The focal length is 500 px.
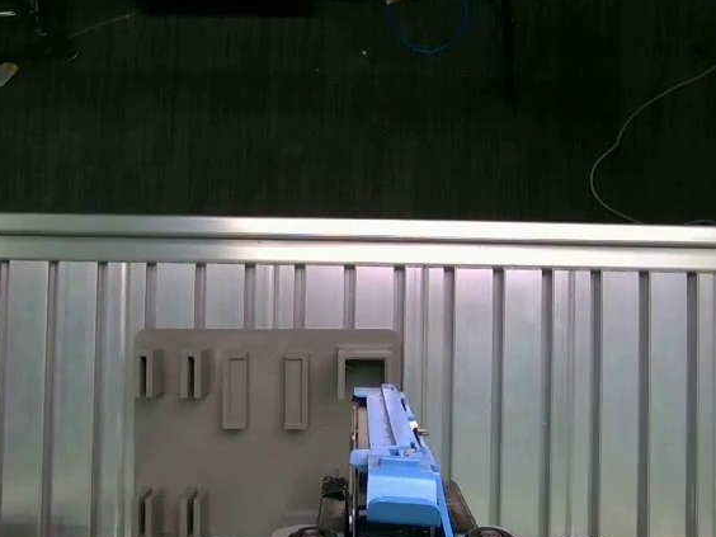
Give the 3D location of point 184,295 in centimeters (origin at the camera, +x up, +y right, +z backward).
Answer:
(-2.1, -13.8, -39.9)

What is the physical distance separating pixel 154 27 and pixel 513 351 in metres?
1.251

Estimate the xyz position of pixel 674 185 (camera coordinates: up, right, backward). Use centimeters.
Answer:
(20.8, 79.9, -126.0)

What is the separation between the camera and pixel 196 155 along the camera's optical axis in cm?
123.8

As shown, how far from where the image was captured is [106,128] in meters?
1.240

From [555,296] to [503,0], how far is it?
105.5cm

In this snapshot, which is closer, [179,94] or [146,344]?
[146,344]

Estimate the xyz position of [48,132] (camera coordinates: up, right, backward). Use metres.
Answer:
(0.334, -0.760, -1.238)

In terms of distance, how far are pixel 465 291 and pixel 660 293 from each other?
0.160 meters

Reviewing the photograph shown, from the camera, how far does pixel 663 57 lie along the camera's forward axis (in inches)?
50.38

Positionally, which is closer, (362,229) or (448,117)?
(362,229)

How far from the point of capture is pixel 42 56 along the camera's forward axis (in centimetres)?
124.6

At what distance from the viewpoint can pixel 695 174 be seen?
126.3 centimetres

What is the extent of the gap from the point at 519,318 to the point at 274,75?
104.8 cm

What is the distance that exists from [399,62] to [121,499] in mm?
1147

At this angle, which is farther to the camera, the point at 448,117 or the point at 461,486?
the point at 448,117

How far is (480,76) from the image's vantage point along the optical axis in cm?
126.0

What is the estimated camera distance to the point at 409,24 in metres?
1.263

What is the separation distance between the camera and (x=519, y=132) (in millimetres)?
1256

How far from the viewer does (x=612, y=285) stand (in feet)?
1.328

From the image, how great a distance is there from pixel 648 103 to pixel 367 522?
144.7cm
